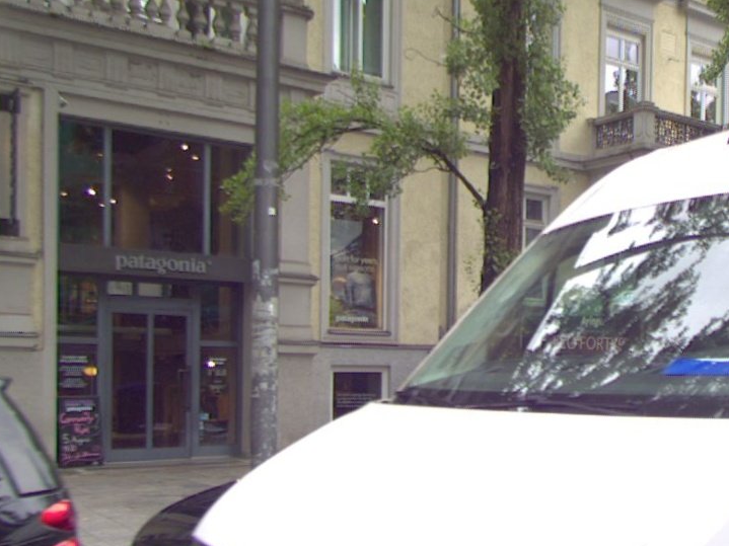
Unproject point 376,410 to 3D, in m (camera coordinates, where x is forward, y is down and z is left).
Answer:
(3.58, 0.47, -0.05)

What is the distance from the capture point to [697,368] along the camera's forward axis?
268 cm

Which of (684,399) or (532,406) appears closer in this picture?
(684,399)

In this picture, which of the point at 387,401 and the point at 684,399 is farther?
the point at 387,401

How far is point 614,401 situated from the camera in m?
2.44

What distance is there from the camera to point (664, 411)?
90.6 inches

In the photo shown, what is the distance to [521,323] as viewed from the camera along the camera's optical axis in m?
3.92

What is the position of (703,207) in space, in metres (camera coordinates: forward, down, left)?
(2.99, -0.20, -1.03)

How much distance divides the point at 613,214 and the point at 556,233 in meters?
0.29

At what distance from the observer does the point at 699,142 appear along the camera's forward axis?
3609 millimetres

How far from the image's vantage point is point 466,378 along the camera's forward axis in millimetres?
3790

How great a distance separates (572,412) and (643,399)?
184 mm

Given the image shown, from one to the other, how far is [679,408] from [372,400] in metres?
1.46

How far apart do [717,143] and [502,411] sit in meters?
1.44

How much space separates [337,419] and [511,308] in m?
0.94

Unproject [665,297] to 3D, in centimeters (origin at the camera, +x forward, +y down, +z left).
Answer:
(437, 9, -135)

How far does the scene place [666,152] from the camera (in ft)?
12.4

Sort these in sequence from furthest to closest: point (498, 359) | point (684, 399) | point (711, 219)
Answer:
point (498, 359) → point (711, 219) → point (684, 399)

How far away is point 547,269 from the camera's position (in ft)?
13.1

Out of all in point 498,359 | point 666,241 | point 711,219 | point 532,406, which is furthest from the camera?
point 666,241

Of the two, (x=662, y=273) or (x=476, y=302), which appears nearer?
(x=476, y=302)

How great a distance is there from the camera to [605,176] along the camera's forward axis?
4.15 metres

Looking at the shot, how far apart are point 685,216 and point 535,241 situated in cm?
91
